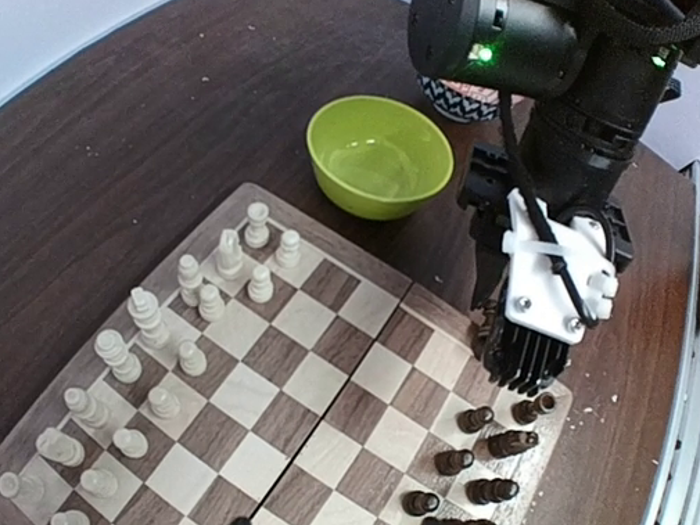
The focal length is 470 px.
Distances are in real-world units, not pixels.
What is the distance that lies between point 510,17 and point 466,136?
31.1 centimetres

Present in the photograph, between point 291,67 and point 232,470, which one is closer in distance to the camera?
point 232,470

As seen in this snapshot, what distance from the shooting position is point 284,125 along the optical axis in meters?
0.411

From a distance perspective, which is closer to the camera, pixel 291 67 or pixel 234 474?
pixel 234 474

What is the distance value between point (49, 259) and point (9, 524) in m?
0.192

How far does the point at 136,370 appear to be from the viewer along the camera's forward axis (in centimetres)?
24.4

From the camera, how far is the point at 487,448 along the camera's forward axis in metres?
0.267

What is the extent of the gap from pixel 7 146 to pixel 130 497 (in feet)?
1.117

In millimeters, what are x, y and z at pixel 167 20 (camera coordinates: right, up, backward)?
(-214, 293, -480)

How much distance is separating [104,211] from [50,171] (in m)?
0.077

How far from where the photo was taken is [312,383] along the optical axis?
269 millimetres

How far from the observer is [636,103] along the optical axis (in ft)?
0.575

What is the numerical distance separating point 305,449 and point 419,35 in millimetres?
219

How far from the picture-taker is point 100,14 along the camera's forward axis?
0.454m

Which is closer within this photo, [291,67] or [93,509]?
[93,509]

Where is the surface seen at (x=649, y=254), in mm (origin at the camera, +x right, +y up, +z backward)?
(318, 14, -428)

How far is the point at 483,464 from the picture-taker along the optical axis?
0.261 meters

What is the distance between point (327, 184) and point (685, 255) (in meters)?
0.418

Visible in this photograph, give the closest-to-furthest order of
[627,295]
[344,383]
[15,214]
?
1. [344,383]
2. [15,214]
3. [627,295]

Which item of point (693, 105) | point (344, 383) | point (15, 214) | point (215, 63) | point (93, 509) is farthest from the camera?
point (693, 105)

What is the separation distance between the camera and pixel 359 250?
324 mm

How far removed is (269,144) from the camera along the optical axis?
0.394 metres

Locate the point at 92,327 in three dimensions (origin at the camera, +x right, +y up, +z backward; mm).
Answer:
(-175, -42, -282)
